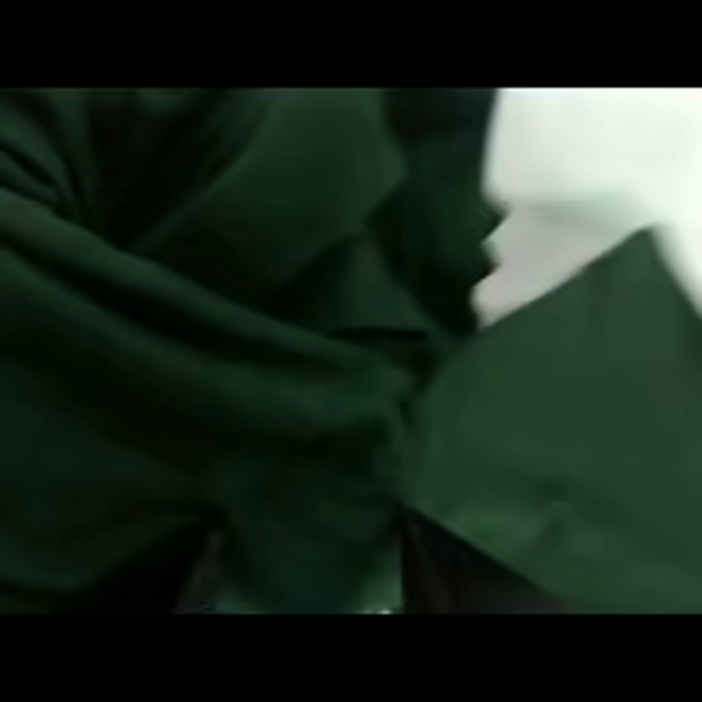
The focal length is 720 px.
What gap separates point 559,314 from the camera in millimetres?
232

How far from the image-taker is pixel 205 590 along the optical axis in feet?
0.574

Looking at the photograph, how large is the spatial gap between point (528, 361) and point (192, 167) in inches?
4.77

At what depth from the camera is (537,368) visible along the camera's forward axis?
23.3 cm

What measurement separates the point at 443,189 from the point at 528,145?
28mm

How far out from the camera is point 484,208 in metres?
0.224

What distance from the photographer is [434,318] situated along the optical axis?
8.89 inches

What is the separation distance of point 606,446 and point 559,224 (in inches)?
2.87

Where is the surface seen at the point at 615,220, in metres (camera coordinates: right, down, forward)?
(0.097, -0.053, 0.224)

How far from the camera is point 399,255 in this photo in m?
0.224

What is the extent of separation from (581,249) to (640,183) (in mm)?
25

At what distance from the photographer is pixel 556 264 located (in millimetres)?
227

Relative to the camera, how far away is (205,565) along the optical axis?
0.566 ft

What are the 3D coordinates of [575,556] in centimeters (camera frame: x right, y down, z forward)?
(8.7, 5.4, 23.2)

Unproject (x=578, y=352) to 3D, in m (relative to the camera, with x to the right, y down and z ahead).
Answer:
(0.089, -0.012, 0.234)

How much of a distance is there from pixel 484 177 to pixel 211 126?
0.278ft

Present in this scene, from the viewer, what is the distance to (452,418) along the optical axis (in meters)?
0.226

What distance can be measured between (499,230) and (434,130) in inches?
1.47
